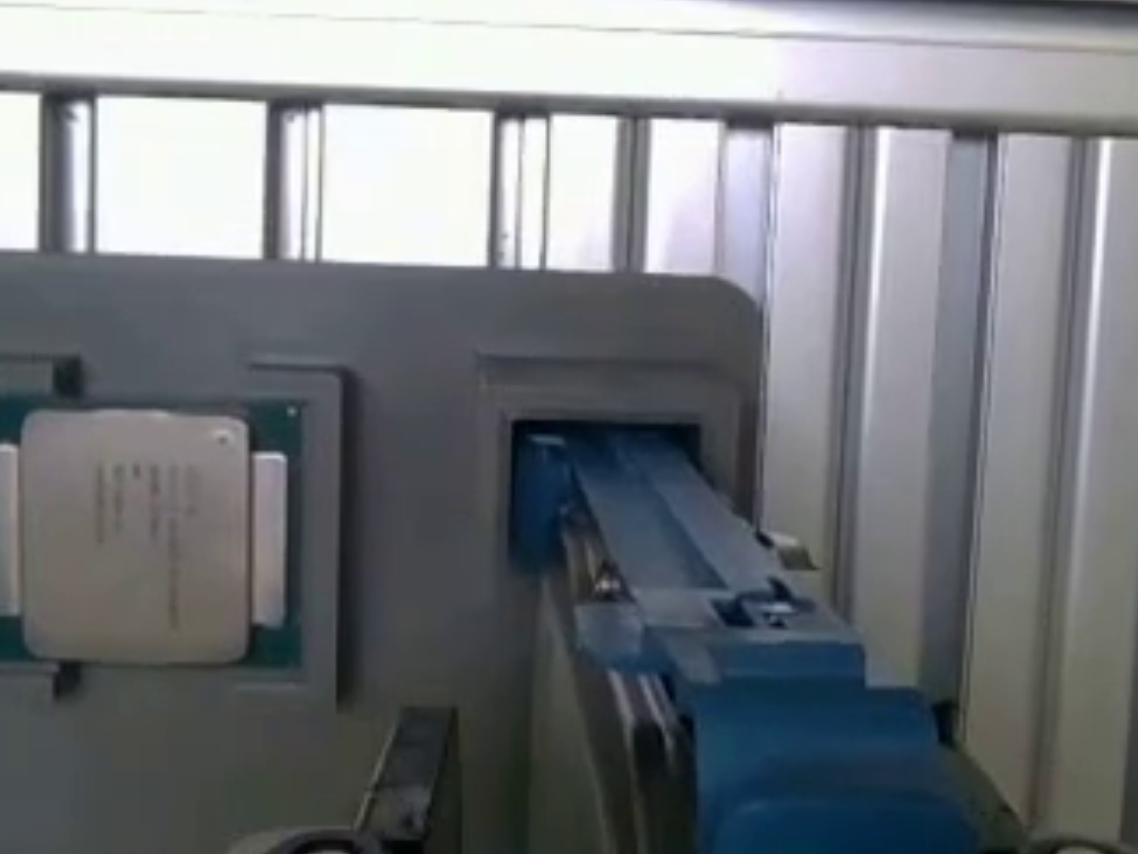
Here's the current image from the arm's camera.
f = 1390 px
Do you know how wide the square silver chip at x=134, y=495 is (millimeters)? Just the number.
37
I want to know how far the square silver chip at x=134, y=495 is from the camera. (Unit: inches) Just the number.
8.9
